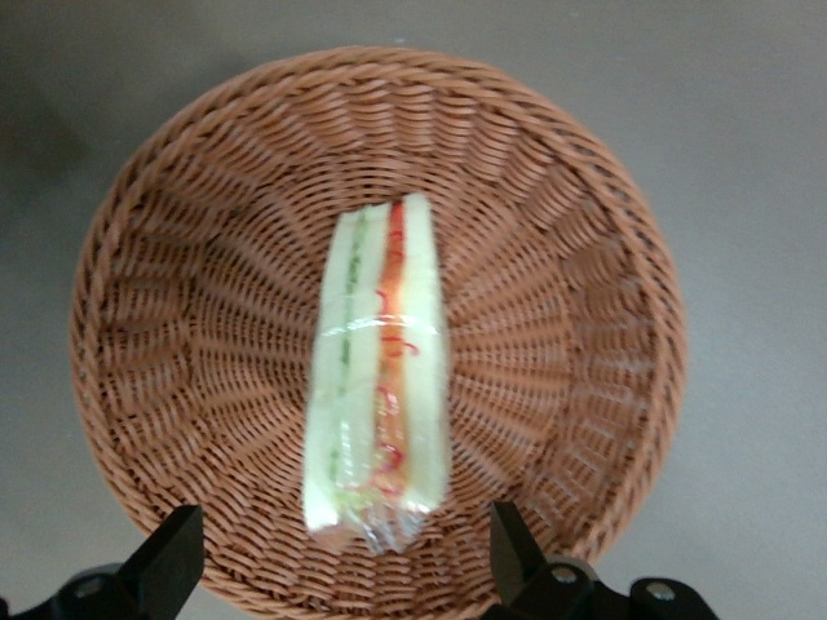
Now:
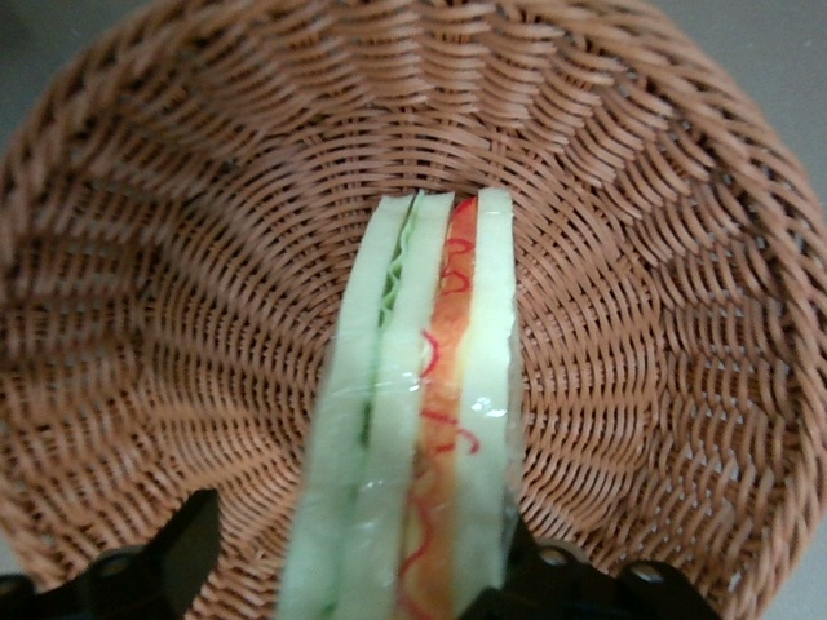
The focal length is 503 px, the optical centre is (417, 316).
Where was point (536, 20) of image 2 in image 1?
[415, 83]
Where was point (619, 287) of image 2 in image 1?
[524, 249]
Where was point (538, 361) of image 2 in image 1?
[474, 311]
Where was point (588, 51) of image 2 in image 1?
[453, 96]
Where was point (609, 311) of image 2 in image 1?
[520, 268]
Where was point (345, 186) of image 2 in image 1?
[316, 212]
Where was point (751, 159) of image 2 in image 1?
[571, 145]
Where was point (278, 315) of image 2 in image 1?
[284, 312]
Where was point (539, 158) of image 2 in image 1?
[448, 168]
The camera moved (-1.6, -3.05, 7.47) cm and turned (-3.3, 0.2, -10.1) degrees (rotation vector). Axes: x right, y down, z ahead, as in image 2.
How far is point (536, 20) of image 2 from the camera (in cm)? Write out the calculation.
In image 1: (415, 83)
Lens distortion: small
Without the rotation = (415, 83) rotated by (3.3, -0.2, 10.1) degrees = (458, 50)
Parallax in x = 458 - 536 = -78 px
Pixels from centre = 458 - 417 = 41 px
Depth = (focal length × move right - pixels from centre × move ahead) / parallax = (503 × (-1.6) - 41 × 7.47) / (-78) = (-804.8 - 306.27) / (-78) = -1111.07 / (-78) = 14.2 cm
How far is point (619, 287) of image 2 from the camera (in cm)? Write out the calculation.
In image 1: (524, 249)
Lens distortion: small
Without the rotation = (524, 249) rotated by (3.3, -0.2, 10.1) degrees = (536, 239)
Parallax in x = 536 - 619 = -83 px
Pixels from centre = 536 - 417 = 119 px
Depth = (focal length × move right - pixels from centre × move ahead) / parallax = (503 × (-1.6) - 119 × 7.47) / (-83) = (-804.8 - 888.93) / (-83) = -1693.73 / (-83) = 20.4 cm
